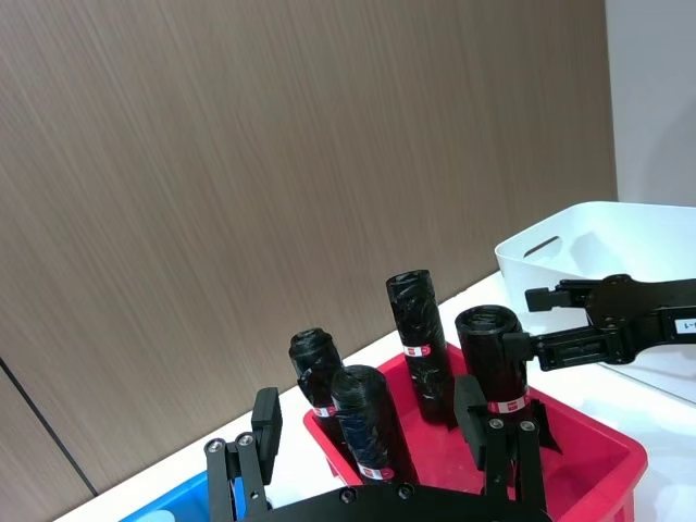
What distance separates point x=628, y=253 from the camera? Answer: About 593 millimetres
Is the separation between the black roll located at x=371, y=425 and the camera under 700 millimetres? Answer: Yes
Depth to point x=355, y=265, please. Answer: About 621 millimetres
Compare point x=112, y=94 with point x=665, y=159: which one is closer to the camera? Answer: Point x=112, y=94
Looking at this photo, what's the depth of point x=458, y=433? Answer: About 438 millimetres
